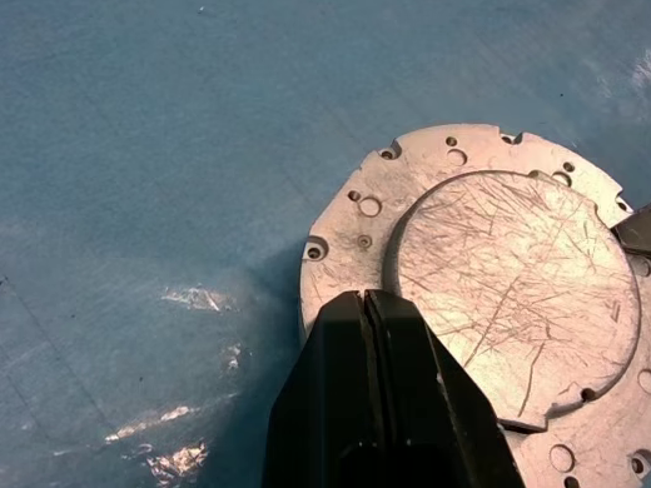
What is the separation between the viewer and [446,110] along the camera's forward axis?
210mm

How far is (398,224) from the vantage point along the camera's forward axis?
118mm

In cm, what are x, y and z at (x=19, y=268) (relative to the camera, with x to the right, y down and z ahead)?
(-7.9, 0.6, 12.5)

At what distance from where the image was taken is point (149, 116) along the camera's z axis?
6.20 inches

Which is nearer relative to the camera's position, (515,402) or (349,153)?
(515,402)

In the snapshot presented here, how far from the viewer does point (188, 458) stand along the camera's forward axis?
4.80 inches

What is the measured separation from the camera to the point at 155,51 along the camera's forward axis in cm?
16.9

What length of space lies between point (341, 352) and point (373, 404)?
0.035 ft

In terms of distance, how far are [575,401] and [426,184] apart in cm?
5.9

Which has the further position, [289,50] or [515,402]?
[289,50]

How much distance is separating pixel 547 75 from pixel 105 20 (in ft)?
0.669

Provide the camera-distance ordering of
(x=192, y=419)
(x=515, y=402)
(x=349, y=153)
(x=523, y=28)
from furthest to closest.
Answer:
(x=523, y=28)
(x=349, y=153)
(x=192, y=419)
(x=515, y=402)

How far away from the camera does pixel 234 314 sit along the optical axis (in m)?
0.141

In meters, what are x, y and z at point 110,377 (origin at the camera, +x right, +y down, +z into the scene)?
(-0.054, 0.034, 0.123)

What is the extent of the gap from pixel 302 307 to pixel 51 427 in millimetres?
66

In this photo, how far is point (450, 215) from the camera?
0.384 feet

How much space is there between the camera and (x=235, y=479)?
0.407 feet

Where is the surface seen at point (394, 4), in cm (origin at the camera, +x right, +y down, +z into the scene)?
(3.2, -11.1, 22.7)

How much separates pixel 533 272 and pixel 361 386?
0.065m

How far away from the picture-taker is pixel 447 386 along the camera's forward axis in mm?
71

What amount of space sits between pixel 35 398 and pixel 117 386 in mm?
18

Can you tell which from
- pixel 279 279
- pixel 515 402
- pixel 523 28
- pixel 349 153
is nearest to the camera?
pixel 515 402

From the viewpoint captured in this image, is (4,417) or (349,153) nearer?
(4,417)
